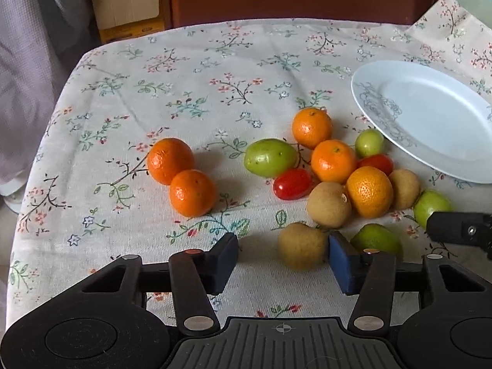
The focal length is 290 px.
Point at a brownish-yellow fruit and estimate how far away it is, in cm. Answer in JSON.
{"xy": [327, 206], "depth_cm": 17.0}
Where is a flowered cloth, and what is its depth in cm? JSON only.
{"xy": [222, 87], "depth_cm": 28.0}
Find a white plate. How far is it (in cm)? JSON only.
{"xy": [435, 118], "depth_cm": 27.7}
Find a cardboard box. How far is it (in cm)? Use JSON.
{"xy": [127, 10], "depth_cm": 39.4}
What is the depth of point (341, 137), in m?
0.247
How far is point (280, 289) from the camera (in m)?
0.154
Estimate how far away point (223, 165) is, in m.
0.212
